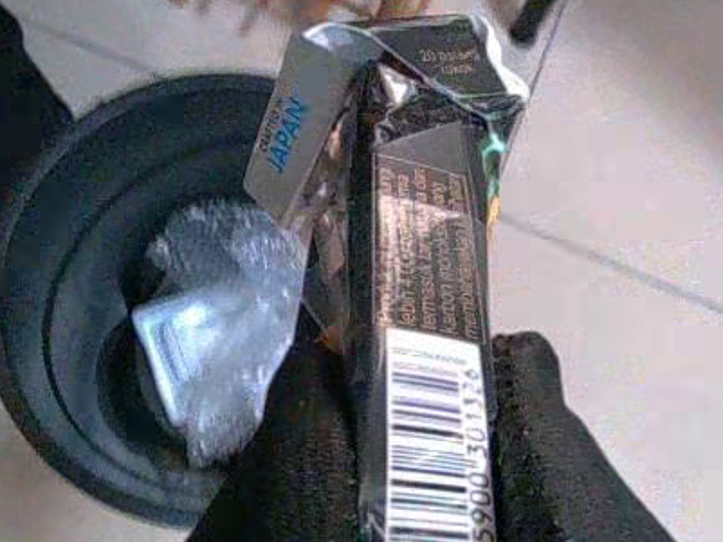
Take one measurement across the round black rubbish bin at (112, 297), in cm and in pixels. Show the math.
Physical size ~ 21.0 cm
Endpoints: (88, 492), (139, 90)
Size in pixels = sqrt((139 - 88)**2 + (492 - 90)**2) = 405 px
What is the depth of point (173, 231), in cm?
51.3
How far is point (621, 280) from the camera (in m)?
0.680
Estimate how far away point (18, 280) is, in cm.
39.4
